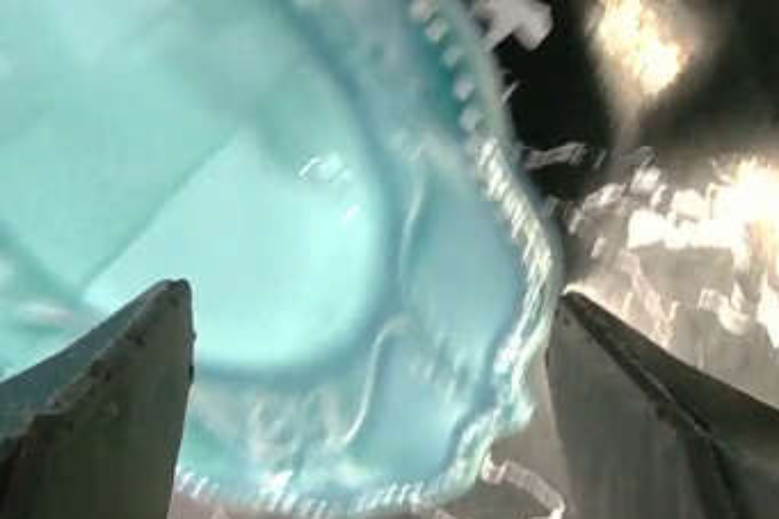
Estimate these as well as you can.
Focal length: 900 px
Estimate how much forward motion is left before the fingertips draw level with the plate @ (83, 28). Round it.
About 6cm.
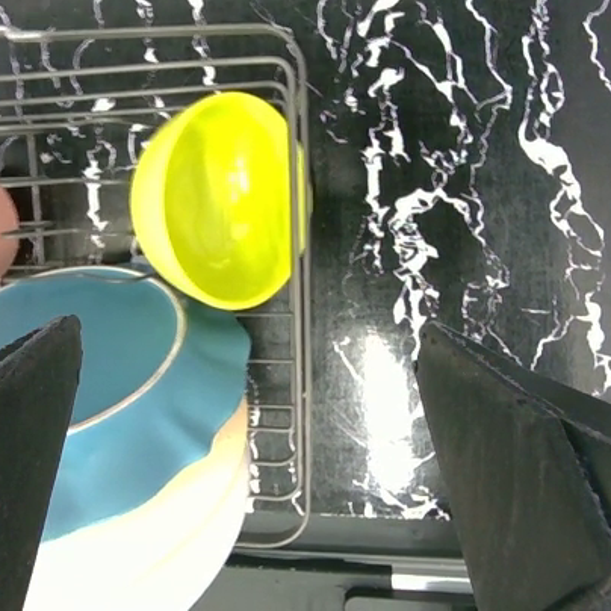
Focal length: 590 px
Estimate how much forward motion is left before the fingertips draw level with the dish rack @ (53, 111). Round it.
About 26cm.
